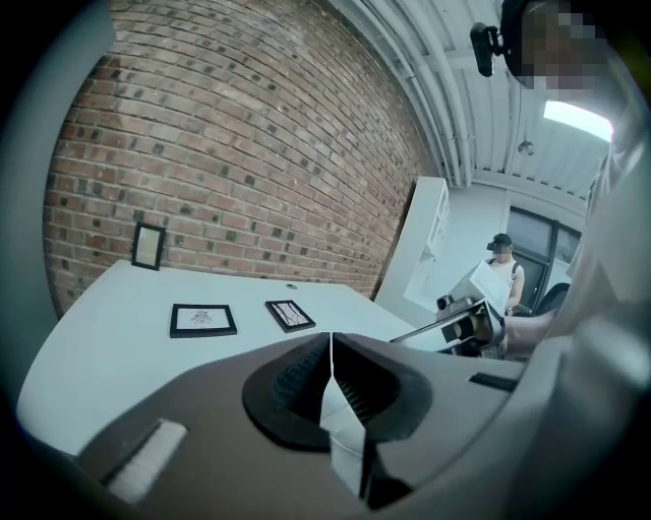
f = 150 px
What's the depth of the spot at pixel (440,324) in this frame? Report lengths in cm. approximately 14.4cm
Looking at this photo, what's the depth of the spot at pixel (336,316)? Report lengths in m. approximately 0.602m
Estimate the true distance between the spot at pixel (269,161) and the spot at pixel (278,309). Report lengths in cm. approximately 58.1cm
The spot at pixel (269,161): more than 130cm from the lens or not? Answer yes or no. no
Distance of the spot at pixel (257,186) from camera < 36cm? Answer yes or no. no
